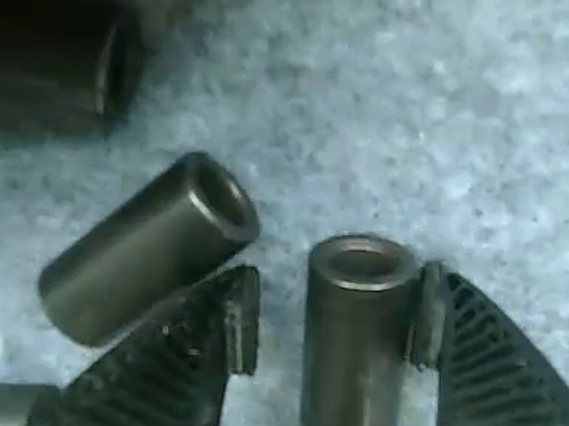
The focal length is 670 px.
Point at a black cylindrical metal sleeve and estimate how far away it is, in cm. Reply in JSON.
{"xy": [191, 219], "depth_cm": 10.4}
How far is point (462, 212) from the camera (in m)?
0.115
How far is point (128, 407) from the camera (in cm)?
8.8
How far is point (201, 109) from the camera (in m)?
0.110
